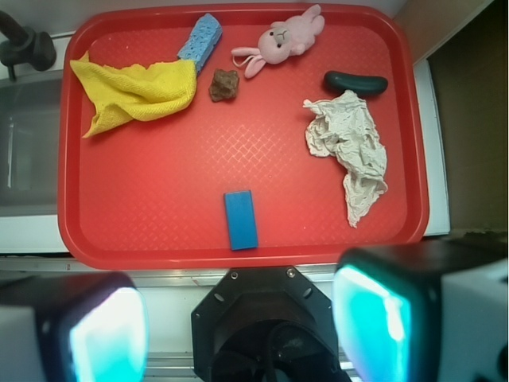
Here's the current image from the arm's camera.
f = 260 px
Q: With the gripper opened to 60 mm, will the rock fit between the fingers? Reply YES or NO.
A: YES
